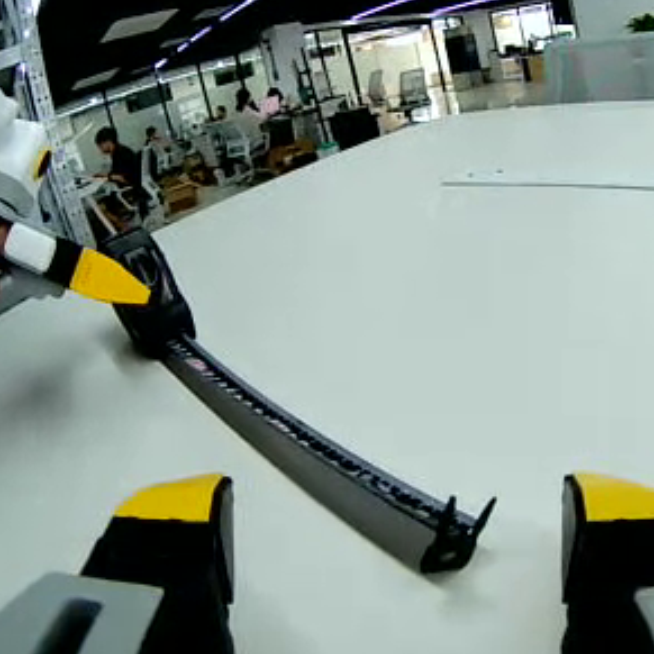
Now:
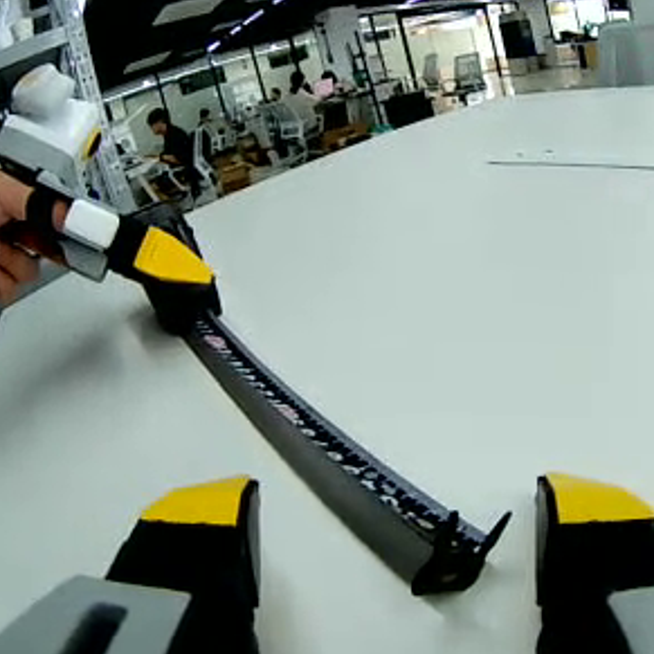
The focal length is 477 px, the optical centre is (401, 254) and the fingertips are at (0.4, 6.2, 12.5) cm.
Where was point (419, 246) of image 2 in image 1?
[383, 266]
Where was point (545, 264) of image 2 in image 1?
[504, 280]
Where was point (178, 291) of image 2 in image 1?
[149, 314]
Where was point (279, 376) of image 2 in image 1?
[266, 395]
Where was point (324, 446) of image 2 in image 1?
[318, 455]
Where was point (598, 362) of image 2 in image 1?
[563, 370]
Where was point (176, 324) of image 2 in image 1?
[152, 347]
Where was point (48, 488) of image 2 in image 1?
[42, 508]
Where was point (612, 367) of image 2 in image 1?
[575, 374]
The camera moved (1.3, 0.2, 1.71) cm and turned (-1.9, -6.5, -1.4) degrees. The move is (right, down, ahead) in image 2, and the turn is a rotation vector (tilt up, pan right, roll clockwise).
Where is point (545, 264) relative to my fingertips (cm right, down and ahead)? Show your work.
In image 1: (504, 280)
Lens distortion: too large to triangulate
Depth by eye ≈ 26.5 cm
Right of the camera ≈ 8.2 cm
Down from the camera ≈ 0.6 cm
From the fingertips = (right, down, depth) - fingertips = (8.2, 0.6, 26.5) - (0.4, 6.2, 12.5) = (7.8, -5.6, 14.0) cm
Would the fingertips close on that exact spot? no
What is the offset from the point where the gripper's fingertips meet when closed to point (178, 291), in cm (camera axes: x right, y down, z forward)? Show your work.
In image 1: (149, 314)
Lens distortion: too large to triangulate
Depth by eye ≈ 28.0 cm
Right of the camera ≈ -14.2 cm
Down from the camera ≈ 2.3 cm
From the fingertips = (right, down, depth) - fingertips = (-14.2, 2.3, 28.0) - (0.4, 6.2, 12.5) = (-14.6, -3.9, 15.5) cm
Would the fingertips close on that exact spot? no
